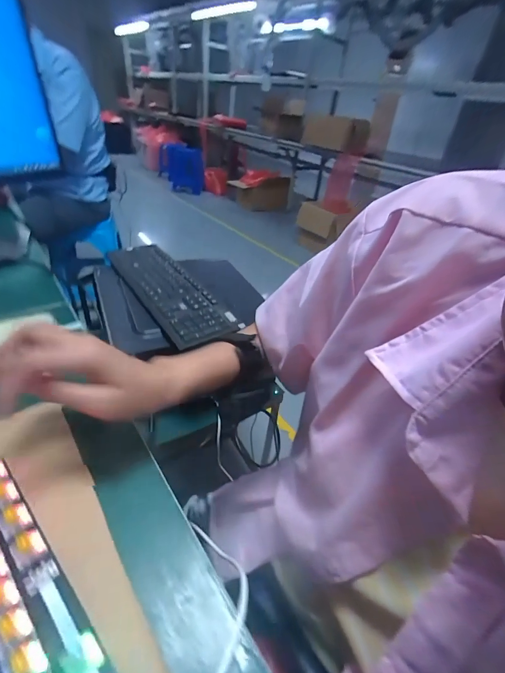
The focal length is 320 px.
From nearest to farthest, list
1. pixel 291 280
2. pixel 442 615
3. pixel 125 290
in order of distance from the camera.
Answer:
1. pixel 442 615
2. pixel 291 280
3. pixel 125 290

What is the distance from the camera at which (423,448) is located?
0.172m

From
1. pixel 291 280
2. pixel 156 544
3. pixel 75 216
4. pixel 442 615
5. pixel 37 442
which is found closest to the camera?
pixel 442 615

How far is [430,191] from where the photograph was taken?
0.671ft

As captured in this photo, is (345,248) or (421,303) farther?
(345,248)

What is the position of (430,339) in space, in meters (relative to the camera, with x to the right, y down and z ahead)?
(0.105, 0.002, 0.189)

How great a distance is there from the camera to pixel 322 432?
271mm

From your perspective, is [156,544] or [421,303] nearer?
[421,303]

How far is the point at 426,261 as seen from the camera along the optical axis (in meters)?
0.194

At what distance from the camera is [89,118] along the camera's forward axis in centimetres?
139.1

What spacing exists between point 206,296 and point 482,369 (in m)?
0.565

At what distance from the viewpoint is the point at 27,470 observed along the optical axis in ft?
0.798

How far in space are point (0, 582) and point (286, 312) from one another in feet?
0.908

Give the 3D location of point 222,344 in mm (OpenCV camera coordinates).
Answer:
(-33, 8, 345)

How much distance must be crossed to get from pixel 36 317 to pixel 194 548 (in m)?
0.289

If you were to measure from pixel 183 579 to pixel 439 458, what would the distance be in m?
0.175

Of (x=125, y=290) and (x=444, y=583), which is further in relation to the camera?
(x=125, y=290)

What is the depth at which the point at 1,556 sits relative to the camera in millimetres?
192

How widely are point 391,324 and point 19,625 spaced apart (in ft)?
0.891

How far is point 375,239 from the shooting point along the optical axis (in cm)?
22.5

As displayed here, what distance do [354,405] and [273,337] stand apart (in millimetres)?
125

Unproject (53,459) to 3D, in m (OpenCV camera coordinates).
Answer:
(-0.157, 0.097, 0.253)

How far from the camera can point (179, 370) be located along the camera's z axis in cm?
29.0
